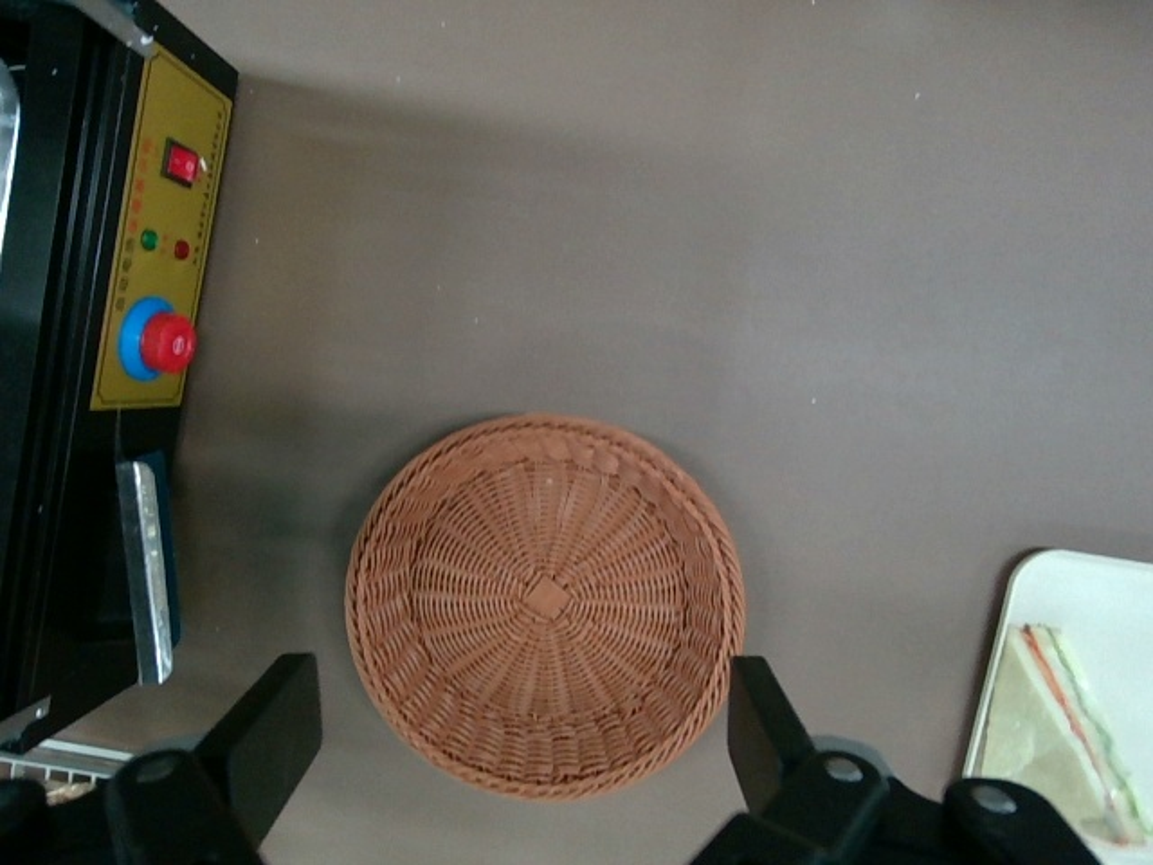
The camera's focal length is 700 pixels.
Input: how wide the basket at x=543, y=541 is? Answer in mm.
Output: Around 293 mm across.
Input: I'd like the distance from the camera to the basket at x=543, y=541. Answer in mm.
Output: The depth is 542 mm.
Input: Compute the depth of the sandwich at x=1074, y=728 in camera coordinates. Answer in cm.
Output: Close to 55.0 cm.
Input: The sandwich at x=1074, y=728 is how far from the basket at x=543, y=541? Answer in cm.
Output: That's roughly 44.6 cm.
